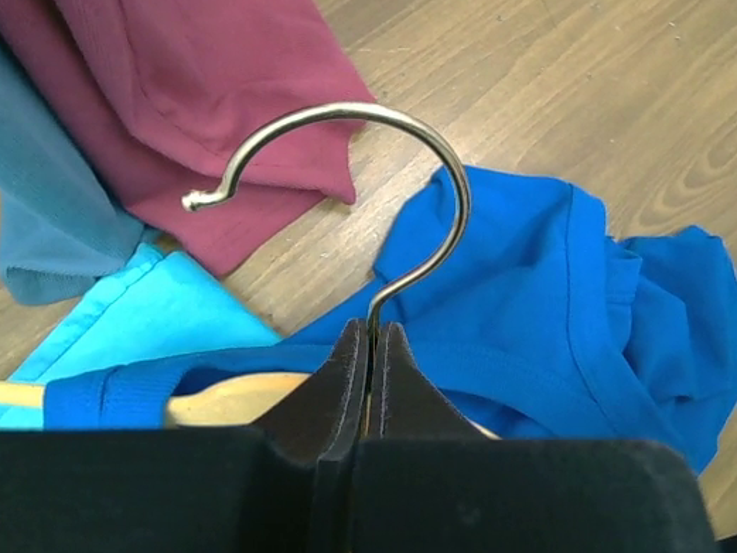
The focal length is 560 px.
depth of point (471,82) Looking through the camera, point (471,82) is about 33.8 cm away.
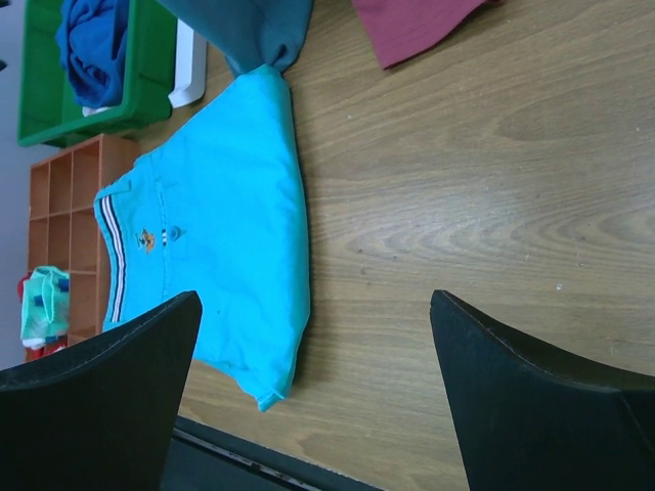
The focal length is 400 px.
depth of point (105,369) Looking through the camera, point (105,369) is about 8.8 cm away.
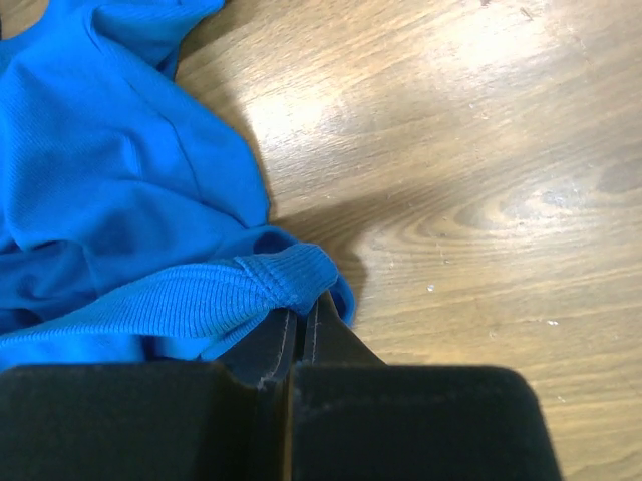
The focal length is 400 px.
depth of point (348,161) Looking through the camera, point (348,161) is about 20.7 cm away.
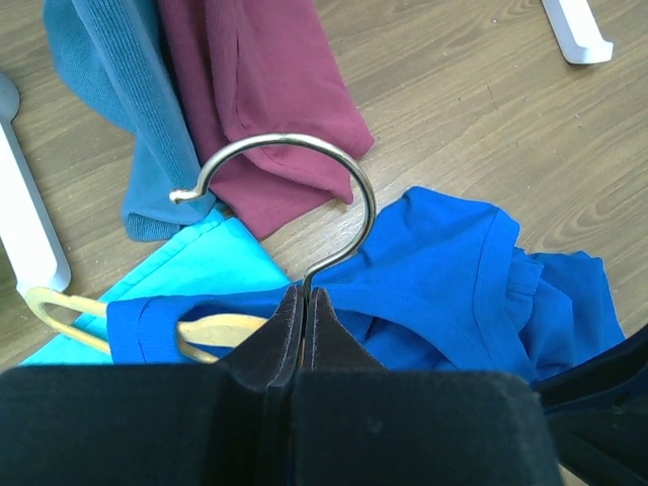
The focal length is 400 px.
depth of point (514,354) Looking through the camera, point (514,354) is about 26.7 cm away.
